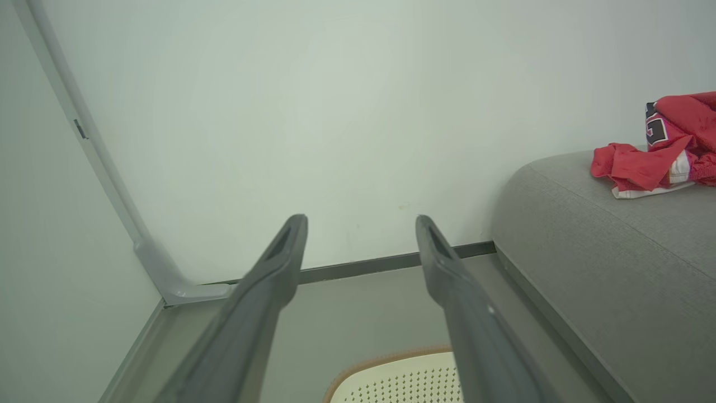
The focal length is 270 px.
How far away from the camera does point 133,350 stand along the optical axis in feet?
1.77

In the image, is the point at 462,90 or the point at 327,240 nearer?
the point at 462,90

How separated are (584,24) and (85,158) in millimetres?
1068

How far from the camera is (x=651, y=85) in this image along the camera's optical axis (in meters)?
0.64

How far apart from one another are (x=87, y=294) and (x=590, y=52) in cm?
115.4

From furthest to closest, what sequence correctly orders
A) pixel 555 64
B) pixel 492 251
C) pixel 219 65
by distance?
pixel 492 251 → pixel 555 64 → pixel 219 65

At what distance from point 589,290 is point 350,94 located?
1.898ft

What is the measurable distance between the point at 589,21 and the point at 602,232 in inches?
18.61

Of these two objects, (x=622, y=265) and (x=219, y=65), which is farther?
(x=219, y=65)

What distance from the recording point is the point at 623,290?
39.8cm

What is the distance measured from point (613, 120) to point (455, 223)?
0.49m

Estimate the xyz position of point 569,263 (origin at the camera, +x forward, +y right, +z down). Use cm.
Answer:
(49.2, 38.9, 9.4)

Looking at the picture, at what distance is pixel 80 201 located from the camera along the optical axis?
47.0 centimetres

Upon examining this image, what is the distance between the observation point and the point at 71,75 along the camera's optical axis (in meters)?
0.46

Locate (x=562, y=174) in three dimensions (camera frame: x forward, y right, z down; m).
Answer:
(0.552, 0.420, -0.080)

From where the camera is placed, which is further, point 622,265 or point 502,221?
point 502,221

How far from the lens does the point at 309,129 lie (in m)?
0.58

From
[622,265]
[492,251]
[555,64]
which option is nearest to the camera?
[622,265]

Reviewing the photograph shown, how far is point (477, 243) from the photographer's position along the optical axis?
0.82m

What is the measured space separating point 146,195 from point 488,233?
0.90 m

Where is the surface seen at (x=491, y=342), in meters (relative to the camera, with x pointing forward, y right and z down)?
(0.064, 0.031, 0.031)

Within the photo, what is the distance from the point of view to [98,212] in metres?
0.51

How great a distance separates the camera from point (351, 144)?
61.1 cm
